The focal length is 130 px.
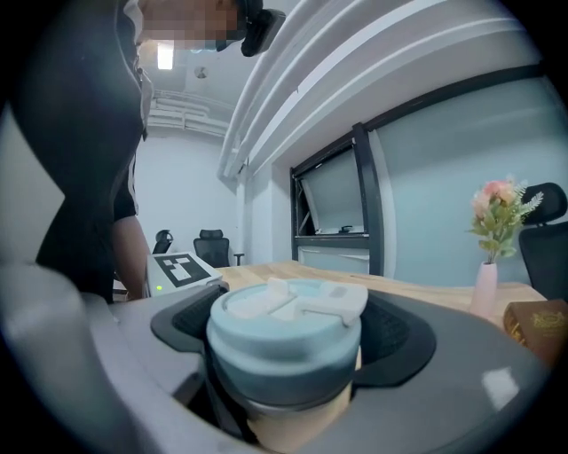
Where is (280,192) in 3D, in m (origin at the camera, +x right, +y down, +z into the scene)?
(-0.069, -0.369, 1.522)

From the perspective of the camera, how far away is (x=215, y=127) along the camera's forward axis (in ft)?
6.032

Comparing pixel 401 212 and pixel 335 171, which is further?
pixel 335 171

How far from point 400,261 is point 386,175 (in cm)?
59.1

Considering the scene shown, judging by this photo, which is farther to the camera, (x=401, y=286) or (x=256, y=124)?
(x=256, y=124)

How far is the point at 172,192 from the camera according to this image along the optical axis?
5.628 feet

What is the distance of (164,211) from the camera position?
5.343 ft

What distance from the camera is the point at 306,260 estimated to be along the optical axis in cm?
147.2

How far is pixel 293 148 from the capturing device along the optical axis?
3.956 feet

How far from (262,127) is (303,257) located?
1441 millimetres

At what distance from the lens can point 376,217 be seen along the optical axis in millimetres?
765

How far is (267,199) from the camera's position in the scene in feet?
5.060

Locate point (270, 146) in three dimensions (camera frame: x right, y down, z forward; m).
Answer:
(-0.198, -0.931, 1.462)

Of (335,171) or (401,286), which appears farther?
(335,171)

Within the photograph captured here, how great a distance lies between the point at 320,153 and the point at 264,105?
682 mm

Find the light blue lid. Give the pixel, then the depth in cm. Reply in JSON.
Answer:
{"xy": [287, 334], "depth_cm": 4.9}

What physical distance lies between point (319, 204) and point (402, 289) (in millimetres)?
1252

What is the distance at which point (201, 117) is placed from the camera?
5.152 ft
